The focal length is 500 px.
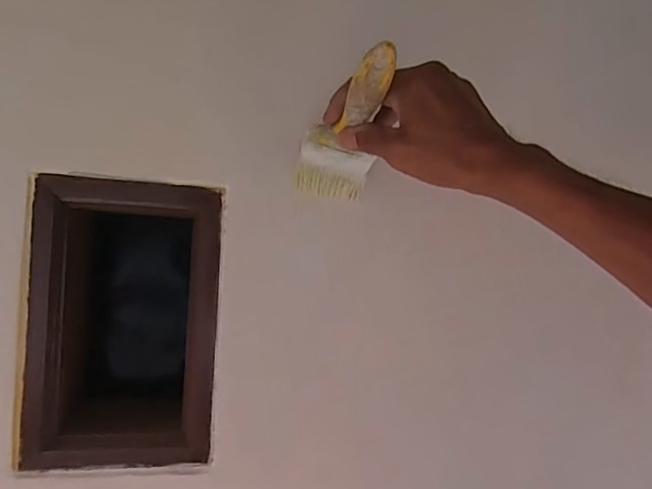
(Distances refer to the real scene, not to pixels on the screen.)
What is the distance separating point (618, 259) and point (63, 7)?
57.2 cm

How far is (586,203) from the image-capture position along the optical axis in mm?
271

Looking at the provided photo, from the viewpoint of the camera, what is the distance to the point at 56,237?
429 mm

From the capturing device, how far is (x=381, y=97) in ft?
1.104

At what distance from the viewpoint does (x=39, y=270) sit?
16.58 inches

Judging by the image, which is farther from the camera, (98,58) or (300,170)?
(98,58)

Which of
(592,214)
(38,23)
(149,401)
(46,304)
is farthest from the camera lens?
(149,401)

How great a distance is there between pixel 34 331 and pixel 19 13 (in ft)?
1.066

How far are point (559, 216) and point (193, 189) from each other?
0.307 meters

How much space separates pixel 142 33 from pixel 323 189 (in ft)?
0.951

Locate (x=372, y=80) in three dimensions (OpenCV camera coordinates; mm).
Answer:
(30, -105, 319)

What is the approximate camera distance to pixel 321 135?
1.333 ft

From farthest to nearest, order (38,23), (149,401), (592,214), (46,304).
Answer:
(149,401) → (38,23) → (46,304) → (592,214)

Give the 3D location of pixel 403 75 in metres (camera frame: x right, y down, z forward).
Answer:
(0.050, -0.109, 0.321)

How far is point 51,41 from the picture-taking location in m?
0.515

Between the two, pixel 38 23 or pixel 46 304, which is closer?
pixel 46 304

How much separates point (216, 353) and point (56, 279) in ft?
0.499

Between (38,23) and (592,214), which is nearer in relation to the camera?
(592,214)

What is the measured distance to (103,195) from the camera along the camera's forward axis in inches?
17.40

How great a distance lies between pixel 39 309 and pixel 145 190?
13.3 centimetres

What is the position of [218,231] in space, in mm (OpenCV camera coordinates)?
(-99, -12, 456)

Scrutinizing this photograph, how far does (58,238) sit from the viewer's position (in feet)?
1.410

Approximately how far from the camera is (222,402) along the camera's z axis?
0.462 m
